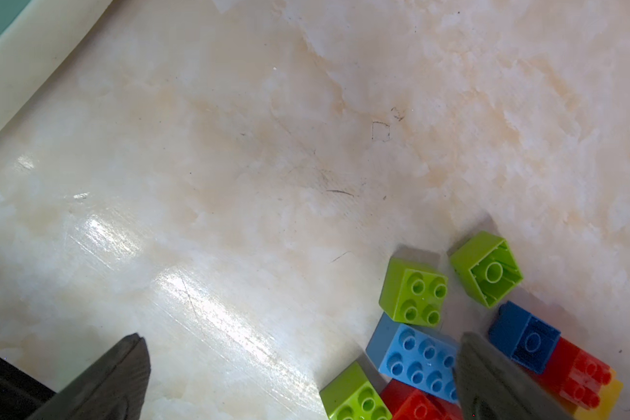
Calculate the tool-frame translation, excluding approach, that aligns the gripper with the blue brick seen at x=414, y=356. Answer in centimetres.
The gripper should go 7.4 centimetres right and 10.0 centimetres down.
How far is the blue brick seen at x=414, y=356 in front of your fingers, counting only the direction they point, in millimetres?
I'd say 71 millimetres.
